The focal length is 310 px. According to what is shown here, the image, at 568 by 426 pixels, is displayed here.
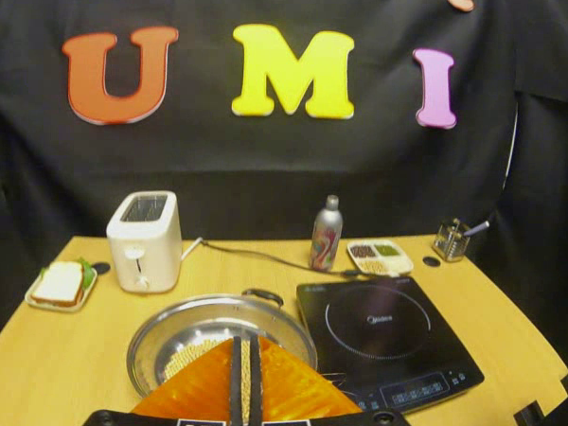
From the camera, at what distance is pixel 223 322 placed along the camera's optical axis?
0.420m

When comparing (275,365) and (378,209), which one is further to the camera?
(378,209)

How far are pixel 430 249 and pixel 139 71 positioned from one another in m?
0.913

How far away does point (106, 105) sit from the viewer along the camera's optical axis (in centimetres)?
62.9

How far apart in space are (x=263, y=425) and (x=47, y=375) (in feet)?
1.476

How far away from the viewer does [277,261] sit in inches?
26.27

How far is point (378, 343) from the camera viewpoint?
0.385 meters

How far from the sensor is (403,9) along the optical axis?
2.221ft

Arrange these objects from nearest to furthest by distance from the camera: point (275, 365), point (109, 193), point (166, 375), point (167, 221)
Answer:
point (275, 365) < point (166, 375) < point (167, 221) < point (109, 193)

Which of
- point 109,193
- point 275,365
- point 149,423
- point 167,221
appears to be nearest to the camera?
point 149,423

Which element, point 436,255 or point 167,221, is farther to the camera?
point 436,255

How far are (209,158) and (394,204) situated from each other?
0.587 metres

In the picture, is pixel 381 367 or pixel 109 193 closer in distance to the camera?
pixel 381 367

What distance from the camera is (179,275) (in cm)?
58.0

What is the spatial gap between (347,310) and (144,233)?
1.201ft

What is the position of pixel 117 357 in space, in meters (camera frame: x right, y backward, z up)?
(-0.244, -0.357, -0.250)

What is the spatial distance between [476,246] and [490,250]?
6.7 centimetres

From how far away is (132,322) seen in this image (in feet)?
1.426

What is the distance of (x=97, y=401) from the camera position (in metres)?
0.273

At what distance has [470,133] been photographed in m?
0.835

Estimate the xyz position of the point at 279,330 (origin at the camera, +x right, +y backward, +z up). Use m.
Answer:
(-0.003, -0.406, -0.193)

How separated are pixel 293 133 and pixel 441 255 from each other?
52.8cm

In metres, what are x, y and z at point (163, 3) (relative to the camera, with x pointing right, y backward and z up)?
(-0.285, -0.545, 0.607)
